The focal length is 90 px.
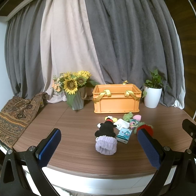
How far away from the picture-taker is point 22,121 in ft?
1.647

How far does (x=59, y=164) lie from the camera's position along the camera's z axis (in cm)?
26.7

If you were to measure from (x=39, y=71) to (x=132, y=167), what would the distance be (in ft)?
3.230

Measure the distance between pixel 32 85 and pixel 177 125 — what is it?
119.7 cm

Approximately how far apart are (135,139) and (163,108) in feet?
1.325

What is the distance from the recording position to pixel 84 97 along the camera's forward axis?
0.637 metres

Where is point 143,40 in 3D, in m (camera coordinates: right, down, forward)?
(0.347, -0.458, 0.562)

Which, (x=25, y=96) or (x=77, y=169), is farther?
(x=25, y=96)

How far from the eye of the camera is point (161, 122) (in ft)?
1.445

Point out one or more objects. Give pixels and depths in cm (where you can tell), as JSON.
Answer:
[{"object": "white potted plant", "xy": [152, 93], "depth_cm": 54.3}, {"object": "patterned cloth", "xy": [14, 116]}, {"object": "black mouse plush", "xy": [105, 129], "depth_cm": 39.7}, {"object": "orange crate", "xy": [116, 98], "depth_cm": 53.6}, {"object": "sunflower vase", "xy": [78, 93]}, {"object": "blue tissue pack", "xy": [123, 135], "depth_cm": 36.5}]

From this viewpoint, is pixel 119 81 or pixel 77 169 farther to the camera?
pixel 119 81

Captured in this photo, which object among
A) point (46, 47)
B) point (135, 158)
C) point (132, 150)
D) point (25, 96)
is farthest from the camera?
point (25, 96)

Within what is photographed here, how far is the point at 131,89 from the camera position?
66.2 cm

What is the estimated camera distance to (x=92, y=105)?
28.02 inches

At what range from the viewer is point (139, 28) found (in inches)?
20.59

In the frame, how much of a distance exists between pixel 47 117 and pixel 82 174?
484 mm

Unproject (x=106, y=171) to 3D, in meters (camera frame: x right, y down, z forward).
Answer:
(0.029, 0.248, 0.243)

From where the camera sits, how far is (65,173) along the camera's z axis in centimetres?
24.6
